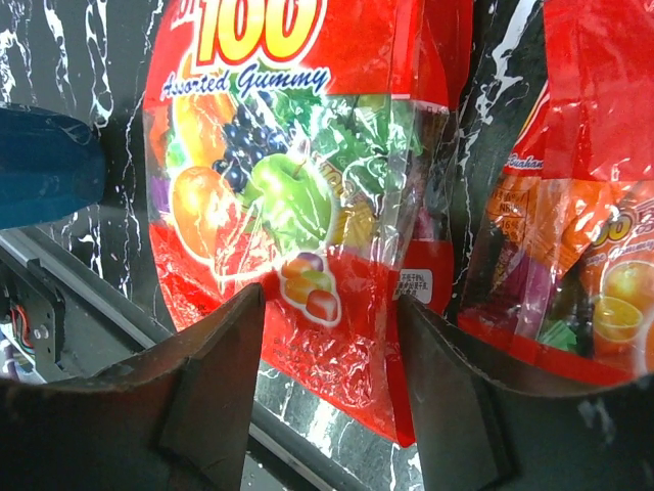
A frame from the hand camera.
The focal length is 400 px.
1. which is deeper the spot at [244, 218] or the spot at [73, 119]
the spot at [73, 119]
2. If I'm looking through this camera, how far away is the spot at [164, 418] in inches?
around 2.5 inches
3. Now find how far the spot at [244, 218] is from the spot at [122, 333]. I need it in inches.
around 9.5 inches
